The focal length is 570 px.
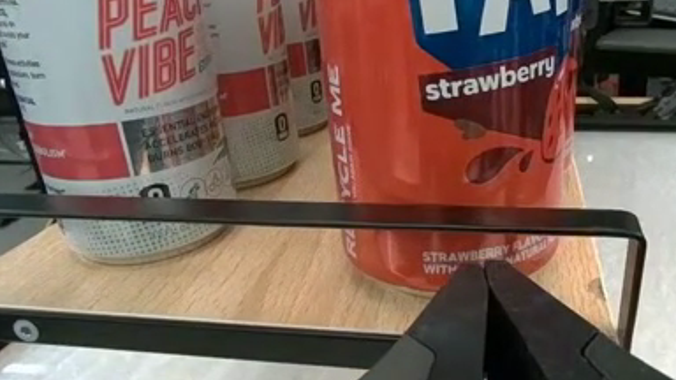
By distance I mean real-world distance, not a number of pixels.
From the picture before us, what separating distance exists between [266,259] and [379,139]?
0.066 m

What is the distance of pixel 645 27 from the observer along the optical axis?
98.6 cm

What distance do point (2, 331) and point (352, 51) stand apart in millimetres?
129

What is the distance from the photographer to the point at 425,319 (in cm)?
7.8

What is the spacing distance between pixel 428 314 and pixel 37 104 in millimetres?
138

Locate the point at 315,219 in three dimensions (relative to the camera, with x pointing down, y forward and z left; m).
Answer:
(0.007, 0.135, 0.005)

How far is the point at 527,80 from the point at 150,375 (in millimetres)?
322

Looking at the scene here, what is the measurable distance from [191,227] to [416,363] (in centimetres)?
14.0

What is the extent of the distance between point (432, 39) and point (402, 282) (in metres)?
0.067

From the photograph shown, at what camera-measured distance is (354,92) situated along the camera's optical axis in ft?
0.449

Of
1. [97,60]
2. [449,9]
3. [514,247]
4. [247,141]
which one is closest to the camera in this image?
[449,9]

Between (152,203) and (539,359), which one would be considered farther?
(152,203)

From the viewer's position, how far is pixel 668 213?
469mm

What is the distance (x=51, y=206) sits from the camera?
15.7 centimetres

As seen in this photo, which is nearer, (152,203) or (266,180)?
(152,203)

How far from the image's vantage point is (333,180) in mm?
237

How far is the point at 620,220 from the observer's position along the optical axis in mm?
117

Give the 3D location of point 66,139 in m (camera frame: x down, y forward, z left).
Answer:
(-0.014, 0.172, 0.075)

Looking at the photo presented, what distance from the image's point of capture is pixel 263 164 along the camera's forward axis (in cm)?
23.6

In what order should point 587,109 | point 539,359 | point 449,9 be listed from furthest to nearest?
1. point 587,109
2. point 449,9
3. point 539,359

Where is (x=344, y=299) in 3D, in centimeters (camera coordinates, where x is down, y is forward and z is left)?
(3.0, 16.0, -0.2)

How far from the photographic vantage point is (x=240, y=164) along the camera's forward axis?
0.756ft

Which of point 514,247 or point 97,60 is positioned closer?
point 514,247
